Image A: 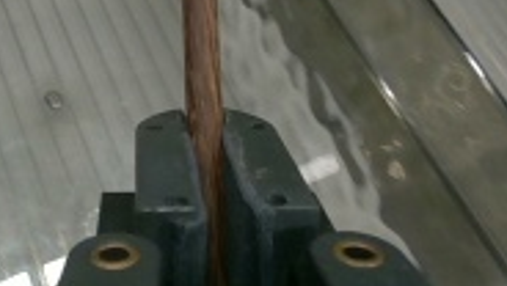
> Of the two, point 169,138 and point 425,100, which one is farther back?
point 425,100
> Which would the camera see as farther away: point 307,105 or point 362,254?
point 307,105
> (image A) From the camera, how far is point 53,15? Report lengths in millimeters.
approximately 242 mm
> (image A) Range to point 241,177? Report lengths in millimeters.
approximately 87 mm
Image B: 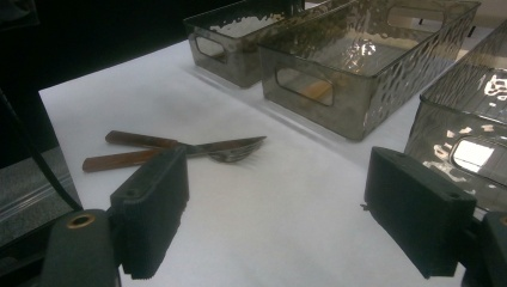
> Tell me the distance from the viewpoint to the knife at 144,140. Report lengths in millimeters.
approximately 306 mm
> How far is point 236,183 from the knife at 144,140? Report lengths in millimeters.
approximately 132 mm
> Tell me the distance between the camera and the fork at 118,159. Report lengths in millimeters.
approximately 285 mm
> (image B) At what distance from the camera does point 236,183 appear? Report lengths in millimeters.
approximately 252 mm
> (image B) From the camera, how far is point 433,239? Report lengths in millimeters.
approximately 69 mm
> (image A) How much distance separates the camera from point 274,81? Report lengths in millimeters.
approximately 227 mm
